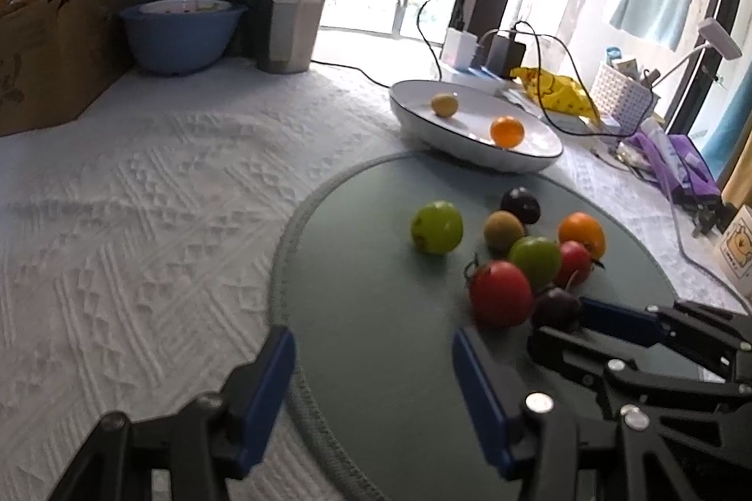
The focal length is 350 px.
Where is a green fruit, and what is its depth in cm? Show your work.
Position in the image: (437, 228)
Edge pixels: (436, 201), (436, 254)
Apparent size = 254 - 201 = 53 px
Physical size ≈ 2.9 cm
Distance = focal length · physical size / apparent size = 350 · 2.9 / 53 = 19.2 cm
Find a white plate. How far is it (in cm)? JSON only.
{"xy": [472, 118], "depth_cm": 35.0}
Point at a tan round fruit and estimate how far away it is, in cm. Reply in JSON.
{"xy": [503, 228], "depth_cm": 19.3}
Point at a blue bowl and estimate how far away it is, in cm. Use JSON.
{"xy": [175, 37], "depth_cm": 27.6}
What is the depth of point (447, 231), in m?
0.180
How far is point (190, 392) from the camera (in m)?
0.115
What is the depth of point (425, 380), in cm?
13.9
